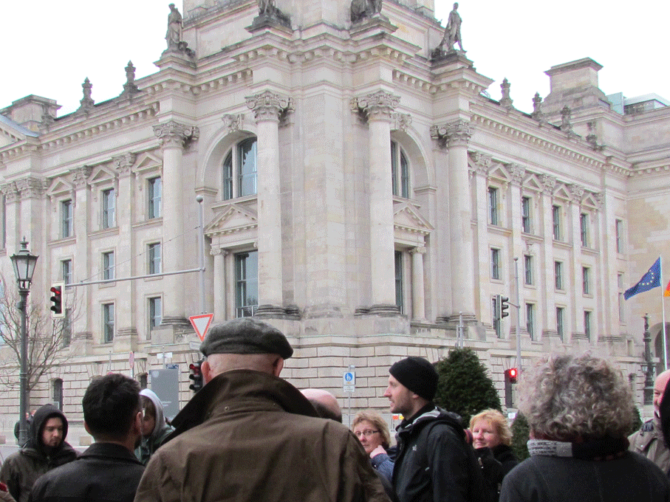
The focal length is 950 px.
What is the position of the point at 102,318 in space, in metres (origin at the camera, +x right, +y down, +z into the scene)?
(-12.03, 3.50, 48.35)

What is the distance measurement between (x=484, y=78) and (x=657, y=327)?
76.3 feet

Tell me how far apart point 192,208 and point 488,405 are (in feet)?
56.7

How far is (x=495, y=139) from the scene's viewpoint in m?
51.3

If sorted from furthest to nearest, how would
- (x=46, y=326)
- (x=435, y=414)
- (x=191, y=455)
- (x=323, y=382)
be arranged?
(x=46, y=326) → (x=323, y=382) → (x=435, y=414) → (x=191, y=455)

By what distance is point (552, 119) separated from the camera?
6441 centimetres

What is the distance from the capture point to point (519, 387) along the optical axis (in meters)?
3.68

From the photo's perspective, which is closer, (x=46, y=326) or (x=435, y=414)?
(x=435, y=414)

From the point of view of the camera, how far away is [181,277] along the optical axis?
142ft

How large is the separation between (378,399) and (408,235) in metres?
9.12

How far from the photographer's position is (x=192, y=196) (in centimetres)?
4464

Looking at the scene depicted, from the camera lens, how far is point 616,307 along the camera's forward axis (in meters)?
59.2

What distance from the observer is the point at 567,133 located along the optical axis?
57685 mm

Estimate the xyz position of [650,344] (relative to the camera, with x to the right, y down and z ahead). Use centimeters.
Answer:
(1925, 581, 5908)

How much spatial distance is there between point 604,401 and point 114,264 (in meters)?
46.4

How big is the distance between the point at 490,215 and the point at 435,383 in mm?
46496

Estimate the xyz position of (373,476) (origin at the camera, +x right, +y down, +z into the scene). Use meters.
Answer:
(0.13, 0.76, 3.14)

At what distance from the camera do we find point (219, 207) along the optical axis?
145 ft

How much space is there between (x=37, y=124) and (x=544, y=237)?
29.7 m

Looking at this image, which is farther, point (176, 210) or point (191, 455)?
point (176, 210)

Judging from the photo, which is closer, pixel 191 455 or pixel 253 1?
pixel 191 455

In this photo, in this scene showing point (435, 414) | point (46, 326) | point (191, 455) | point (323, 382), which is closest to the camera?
point (191, 455)

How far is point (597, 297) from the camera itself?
192 feet
